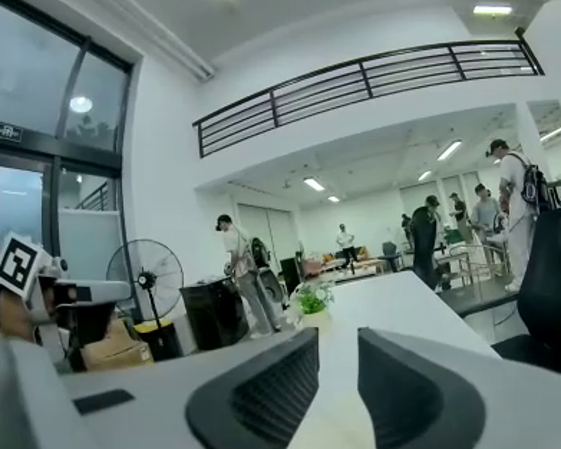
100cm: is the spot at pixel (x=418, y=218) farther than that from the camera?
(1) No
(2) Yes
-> 2
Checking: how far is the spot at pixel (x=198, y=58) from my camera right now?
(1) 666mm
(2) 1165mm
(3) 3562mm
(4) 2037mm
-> 3
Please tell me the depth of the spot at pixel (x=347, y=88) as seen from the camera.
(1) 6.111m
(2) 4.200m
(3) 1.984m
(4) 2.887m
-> 4
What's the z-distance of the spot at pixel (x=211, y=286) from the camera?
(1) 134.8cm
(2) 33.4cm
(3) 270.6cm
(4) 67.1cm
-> 3
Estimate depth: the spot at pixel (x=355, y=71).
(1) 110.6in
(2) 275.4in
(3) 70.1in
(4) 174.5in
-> 1
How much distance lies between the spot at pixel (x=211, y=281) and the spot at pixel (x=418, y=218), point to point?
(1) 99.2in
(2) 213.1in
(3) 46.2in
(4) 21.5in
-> 1
